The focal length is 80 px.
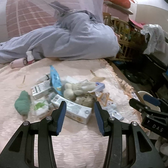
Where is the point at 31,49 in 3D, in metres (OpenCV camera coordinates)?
(-0.327, -0.219, 0.389)

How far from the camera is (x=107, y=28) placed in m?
0.399

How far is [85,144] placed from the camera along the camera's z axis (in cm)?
16.9

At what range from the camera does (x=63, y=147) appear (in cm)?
15.8

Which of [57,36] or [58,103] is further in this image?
[57,36]

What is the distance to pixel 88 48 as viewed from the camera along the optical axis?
36.4cm

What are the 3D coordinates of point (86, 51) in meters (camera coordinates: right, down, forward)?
(0.014, -0.163, 0.376)

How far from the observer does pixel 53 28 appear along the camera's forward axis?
0.418 metres

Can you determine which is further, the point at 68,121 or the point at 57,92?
the point at 57,92

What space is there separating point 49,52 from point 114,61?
102.4 centimetres

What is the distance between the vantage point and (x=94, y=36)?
13.53 inches

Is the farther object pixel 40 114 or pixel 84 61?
pixel 84 61

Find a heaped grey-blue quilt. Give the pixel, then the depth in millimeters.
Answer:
(68, 38), 358 millimeters

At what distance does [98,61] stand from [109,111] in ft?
0.973

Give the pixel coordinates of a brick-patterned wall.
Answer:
[29, 15]

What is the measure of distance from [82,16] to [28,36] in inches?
15.23

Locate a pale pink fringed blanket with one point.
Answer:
(3, 110)

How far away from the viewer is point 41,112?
0.218m

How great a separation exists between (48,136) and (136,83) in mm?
1356

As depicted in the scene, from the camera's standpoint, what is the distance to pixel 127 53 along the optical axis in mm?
1084
